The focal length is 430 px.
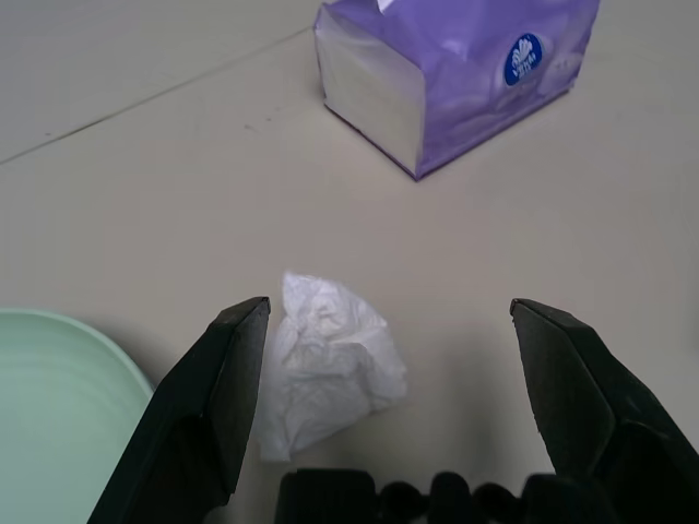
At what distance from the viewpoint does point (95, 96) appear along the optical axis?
0.31 m

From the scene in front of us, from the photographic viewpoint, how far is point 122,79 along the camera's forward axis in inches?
12.53

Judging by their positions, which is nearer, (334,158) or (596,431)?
(596,431)

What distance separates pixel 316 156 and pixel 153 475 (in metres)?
0.20

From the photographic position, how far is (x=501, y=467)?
0.14 meters

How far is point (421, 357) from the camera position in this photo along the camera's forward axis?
0.17m

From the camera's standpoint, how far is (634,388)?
7.5 cm

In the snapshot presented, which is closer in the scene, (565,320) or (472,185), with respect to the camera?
(565,320)

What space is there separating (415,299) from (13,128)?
0.31 metres

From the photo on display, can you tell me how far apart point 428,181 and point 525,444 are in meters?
0.13

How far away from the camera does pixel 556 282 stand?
0.18 m

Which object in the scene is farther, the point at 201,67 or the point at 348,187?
the point at 201,67

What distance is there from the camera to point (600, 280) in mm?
180

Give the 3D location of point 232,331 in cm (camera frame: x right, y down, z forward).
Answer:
(-2.6, 1.4, 9.3)

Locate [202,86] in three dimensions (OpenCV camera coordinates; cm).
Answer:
(-10.4, -12.6, 29.9)

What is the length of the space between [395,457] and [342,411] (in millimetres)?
26

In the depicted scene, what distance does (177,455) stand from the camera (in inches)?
2.75
